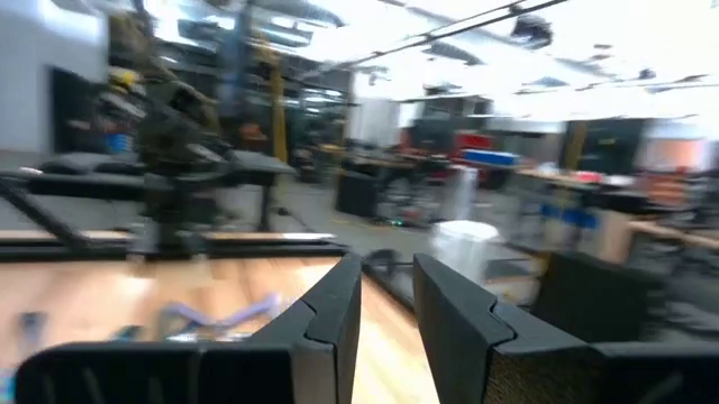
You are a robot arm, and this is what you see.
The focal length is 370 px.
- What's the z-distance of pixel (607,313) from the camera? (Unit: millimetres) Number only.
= 2030
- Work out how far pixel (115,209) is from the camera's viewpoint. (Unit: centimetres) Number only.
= 100.4
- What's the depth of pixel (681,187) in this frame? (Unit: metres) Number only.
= 2.486
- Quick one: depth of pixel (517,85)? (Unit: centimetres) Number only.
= 491.2
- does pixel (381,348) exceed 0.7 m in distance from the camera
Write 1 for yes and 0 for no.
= 0
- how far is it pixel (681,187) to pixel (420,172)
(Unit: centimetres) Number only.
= 289.1
